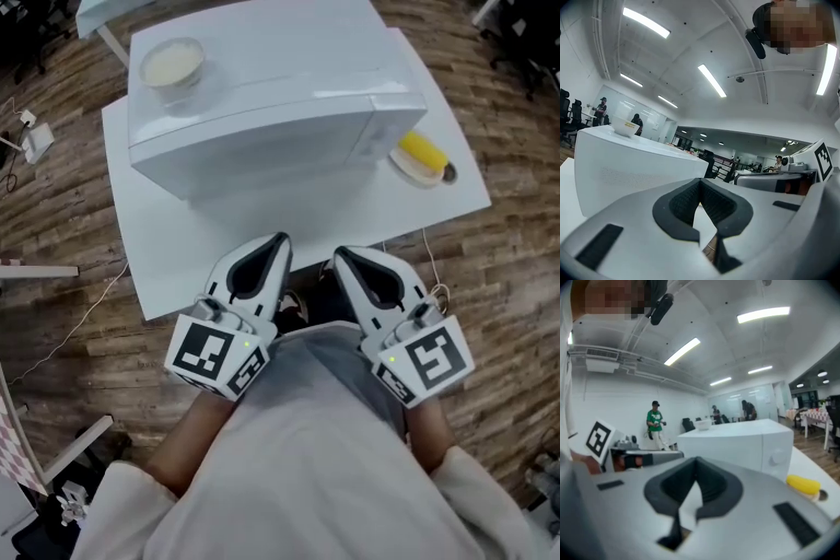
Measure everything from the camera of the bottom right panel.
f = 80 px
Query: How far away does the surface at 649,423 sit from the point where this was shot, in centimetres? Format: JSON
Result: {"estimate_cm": 214.7}
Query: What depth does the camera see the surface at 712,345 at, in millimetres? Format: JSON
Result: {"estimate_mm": 2568}
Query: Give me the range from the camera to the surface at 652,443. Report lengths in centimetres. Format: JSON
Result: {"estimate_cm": 266.0}
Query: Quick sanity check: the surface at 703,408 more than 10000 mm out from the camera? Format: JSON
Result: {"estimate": false}
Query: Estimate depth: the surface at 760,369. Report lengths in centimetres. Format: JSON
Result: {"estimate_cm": 304.8}
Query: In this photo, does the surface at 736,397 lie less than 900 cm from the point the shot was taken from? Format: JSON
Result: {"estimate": true}
